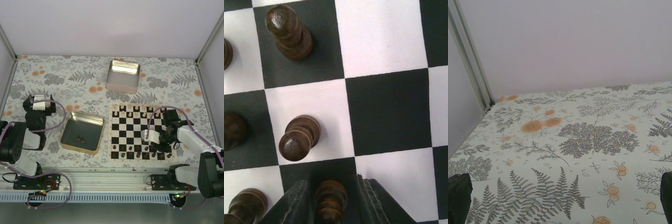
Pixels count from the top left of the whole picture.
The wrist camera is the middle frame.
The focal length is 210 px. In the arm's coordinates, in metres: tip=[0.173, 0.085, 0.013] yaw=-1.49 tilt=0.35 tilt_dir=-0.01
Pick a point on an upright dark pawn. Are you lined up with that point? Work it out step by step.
Upright dark pawn: pixel (331, 203)
Going straight down, the gripper lands at: (337, 192)
Gap right in the picture ≈ -0.003 m
Gap up in the picture ≈ -0.001 m
Picture right, in the arm's axes = (cos(yaw), sin(yaw)) = (cos(-1.49), sin(-1.49)) = (0.081, -0.997)
Picture up, in the arm's axes = (-sin(yaw), cos(yaw)) = (0.997, 0.081)
Move = gap right × picture right + gap up × picture up = -0.003 × (0.081, -0.997) + (-0.001) × (0.997, 0.081) = (-0.001, 0.003) m
Target = tip + move = (0.173, 0.085) + (-0.001, 0.003) = (0.172, 0.088) m
Length of the move = √((-0.001)² + 0.003²) = 0.003 m
Lined up (within 0.02 m)? 0.003 < 0.02, so yes
